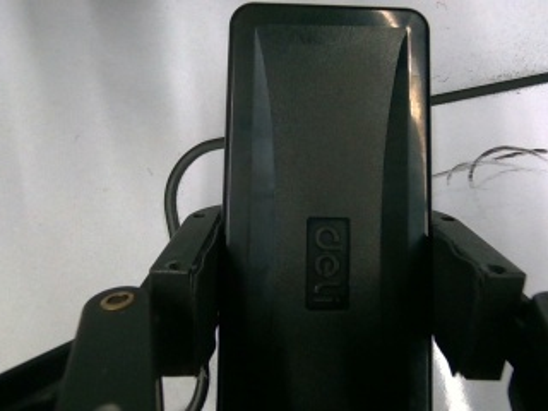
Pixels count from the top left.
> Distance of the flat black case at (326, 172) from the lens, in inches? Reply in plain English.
The camera is separated from the flat black case at (326, 172) by 3.1 in.
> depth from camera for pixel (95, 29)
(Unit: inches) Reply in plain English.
The camera is separated from pixel (95, 29) by 4.8 in.
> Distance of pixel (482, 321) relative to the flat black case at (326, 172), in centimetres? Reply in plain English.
The flat black case at (326, 172) and pixel (482, 321) sit about 4.0 cm from each other.
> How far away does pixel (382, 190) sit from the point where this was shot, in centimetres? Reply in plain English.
The camera sees pixel (382, 190) at a depth of 7.8 cm.
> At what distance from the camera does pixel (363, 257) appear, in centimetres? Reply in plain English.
Relative to the camera, pixel (363, 257) sits at a depth of 7.7 cm.
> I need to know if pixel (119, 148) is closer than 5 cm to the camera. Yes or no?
No
